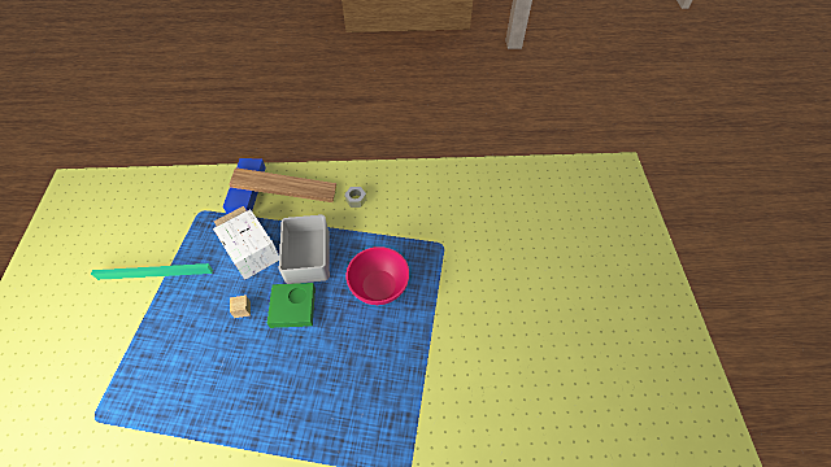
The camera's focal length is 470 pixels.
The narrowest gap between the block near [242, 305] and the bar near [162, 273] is 8.6 cm.
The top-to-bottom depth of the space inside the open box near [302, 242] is 4.6 cm.
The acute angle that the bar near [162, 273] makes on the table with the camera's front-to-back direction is 86 deg.
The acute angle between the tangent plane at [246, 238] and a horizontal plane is 0 deg.
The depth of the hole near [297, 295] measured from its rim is 0.6 cm.
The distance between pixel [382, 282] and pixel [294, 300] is 16.3 cm.
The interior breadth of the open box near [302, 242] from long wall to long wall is 7.6 cm.
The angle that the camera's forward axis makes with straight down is 33 deg.
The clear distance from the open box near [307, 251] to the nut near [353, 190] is 7.0 cm.
